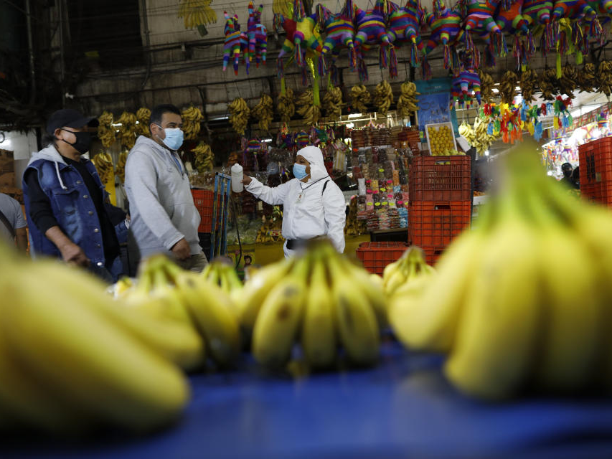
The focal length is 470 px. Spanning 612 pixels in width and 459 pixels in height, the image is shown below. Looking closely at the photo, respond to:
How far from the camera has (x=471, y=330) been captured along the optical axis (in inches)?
26.0

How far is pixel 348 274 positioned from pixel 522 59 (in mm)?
6856

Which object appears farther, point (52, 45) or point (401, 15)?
point (52, 45)

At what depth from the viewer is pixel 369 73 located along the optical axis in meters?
7.72

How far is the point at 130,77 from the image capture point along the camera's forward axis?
8084mm

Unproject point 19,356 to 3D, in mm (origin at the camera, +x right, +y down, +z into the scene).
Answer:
(-352, 155, 578)

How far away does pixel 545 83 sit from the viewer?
7436 millimetres

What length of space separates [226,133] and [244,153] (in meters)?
1.24

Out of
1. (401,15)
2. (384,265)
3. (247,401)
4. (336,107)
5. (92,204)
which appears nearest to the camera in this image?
(247,401)

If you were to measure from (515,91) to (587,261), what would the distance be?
821 cm

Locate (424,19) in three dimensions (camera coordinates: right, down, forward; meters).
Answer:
(1.60, -2.85, 6.28)

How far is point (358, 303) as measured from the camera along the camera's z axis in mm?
864

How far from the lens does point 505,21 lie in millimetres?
5819

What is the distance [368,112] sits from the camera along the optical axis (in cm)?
823

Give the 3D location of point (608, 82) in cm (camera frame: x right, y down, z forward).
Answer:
(481, -234, 733)

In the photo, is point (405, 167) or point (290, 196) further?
point (405, 167)

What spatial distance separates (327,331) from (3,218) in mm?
4097

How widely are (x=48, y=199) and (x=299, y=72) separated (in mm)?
5590

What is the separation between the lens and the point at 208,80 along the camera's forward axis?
7.98 metres

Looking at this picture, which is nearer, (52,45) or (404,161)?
(404,161)

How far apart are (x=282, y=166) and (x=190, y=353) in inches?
258

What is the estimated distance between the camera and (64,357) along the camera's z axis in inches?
22.2

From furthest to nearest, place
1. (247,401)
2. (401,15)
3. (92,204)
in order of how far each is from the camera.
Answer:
(401,15)
(92,204)
(247,401)
